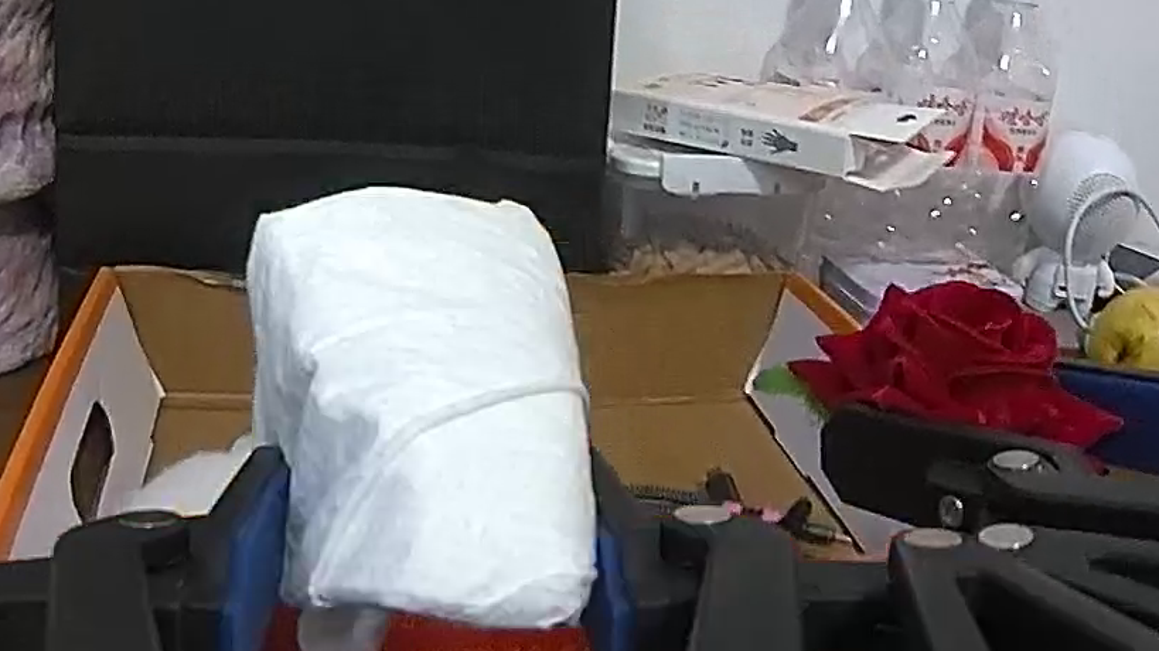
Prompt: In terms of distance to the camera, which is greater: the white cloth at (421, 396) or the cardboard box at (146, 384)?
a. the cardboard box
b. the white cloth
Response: a.

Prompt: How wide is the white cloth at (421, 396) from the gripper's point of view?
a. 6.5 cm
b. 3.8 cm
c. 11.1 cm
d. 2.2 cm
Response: b.

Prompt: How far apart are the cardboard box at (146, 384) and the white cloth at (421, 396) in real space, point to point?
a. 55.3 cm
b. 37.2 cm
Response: b.

